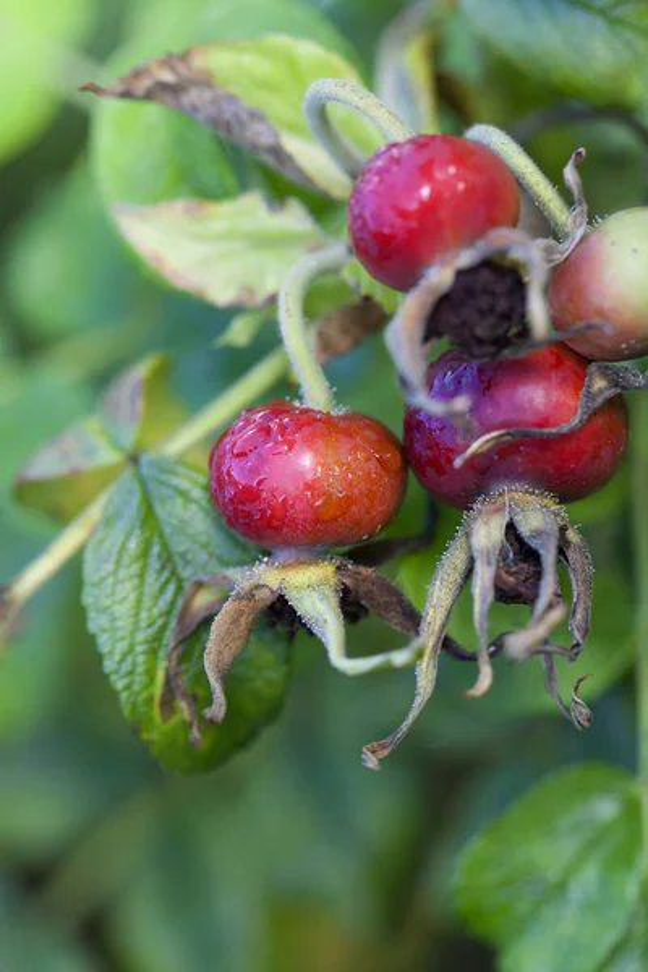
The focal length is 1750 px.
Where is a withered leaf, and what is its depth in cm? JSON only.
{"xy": [253, 99], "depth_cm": 20.7}
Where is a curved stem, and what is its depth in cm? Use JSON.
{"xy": [298, 323], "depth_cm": 18.3}
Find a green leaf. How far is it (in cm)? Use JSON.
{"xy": [146, 608], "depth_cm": 19.5}
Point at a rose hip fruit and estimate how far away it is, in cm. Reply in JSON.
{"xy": [511, 409], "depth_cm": 16.6}
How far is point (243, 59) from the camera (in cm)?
20.7
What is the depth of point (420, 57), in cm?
22.9
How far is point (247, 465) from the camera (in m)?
0.172
